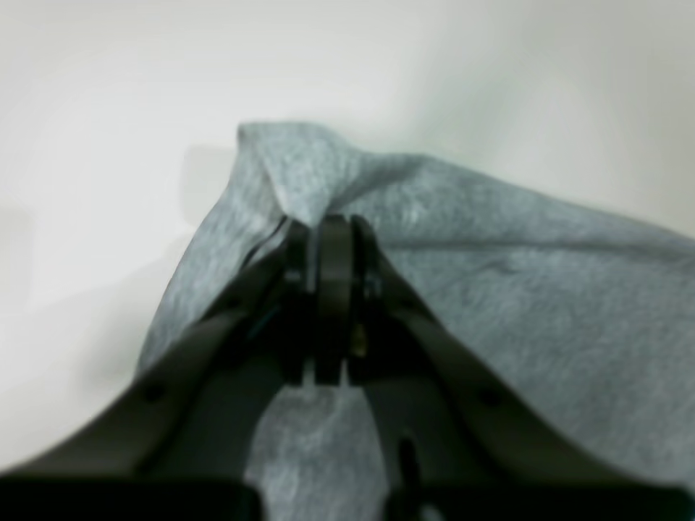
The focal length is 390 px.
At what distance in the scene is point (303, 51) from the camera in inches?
5.79

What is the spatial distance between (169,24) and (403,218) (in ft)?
0.342

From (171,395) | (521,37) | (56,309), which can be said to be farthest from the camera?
(521,37)

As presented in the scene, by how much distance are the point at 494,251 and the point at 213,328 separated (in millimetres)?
118

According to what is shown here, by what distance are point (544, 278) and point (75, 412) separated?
0.180 m

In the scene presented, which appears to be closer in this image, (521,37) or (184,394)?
(184,394)

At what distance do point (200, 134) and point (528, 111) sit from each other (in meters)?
0.142

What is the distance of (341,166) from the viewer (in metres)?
0.124

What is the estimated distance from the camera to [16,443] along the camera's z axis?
11.8cm

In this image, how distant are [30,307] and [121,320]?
0.027m

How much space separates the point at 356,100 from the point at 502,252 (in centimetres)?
8.3

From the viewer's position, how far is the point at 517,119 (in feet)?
0.585

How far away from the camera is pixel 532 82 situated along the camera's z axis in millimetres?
181

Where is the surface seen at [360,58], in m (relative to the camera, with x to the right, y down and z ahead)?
(0.005, -0.079, 0.154)

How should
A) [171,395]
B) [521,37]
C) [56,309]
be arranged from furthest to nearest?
[521,37], [56,309], [171,395]

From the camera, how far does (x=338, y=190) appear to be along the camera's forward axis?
0.404ft

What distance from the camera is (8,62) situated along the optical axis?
0.117 metres

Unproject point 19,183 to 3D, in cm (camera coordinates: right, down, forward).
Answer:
(-10.3, -2.4, 11.8)

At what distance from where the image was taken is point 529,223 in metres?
0.162

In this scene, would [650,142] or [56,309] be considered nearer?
[56,309]

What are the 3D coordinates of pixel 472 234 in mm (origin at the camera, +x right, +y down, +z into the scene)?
(48, -10, 153)

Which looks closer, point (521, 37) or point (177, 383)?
point (177, 383)

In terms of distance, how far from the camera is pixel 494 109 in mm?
174
